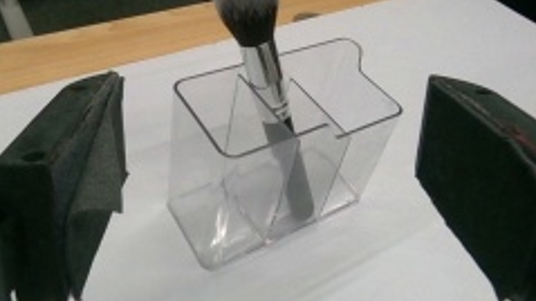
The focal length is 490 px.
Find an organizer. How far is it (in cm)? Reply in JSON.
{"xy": [261, 178], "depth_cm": 25.0}
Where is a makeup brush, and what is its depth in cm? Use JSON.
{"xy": [245, 1], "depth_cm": 24.4}
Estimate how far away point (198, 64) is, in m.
0.45
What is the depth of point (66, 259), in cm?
7.3
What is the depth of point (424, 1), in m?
0.60
